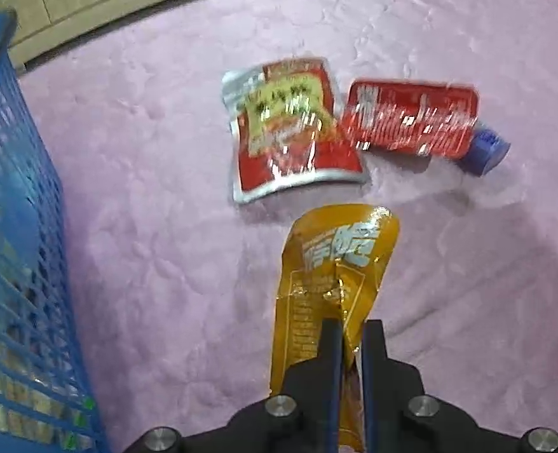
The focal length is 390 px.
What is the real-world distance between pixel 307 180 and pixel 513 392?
0.534ft

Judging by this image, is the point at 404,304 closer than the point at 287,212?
Yes

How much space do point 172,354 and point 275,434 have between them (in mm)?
131

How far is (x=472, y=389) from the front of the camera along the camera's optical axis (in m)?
0.159

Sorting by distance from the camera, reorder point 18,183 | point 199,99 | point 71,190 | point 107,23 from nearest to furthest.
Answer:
point 18,183 < point 71,190 < point 199,99 < point 107,23

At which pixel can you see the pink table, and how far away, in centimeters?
(534, 68), 29.6 centimeters

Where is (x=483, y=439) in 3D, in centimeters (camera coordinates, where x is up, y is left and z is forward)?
(-4.0, -3.6, 5.6)

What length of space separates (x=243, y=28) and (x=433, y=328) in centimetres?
32.1

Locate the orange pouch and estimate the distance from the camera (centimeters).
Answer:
(337, 271), 11.6 centimeters

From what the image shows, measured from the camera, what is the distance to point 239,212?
22.8cm

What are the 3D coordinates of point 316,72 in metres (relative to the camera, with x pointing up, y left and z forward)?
(0.118, -0.026, 0.282)

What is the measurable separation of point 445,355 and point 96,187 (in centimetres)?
24.1

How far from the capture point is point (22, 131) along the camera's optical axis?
7.25 inches

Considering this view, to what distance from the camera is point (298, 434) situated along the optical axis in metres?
0.069

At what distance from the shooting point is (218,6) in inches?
15.12

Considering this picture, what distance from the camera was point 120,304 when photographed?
0.202 meters

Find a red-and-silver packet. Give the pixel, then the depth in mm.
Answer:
(289, 131), 238 mm

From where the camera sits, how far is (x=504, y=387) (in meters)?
0.156

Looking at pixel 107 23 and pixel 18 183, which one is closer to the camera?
pixel 18 183

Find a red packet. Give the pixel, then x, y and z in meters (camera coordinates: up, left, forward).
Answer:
(410,119), at (0.070, -0.083, 0.234)

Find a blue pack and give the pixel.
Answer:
(486, 150)

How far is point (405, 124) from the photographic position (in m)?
0.233
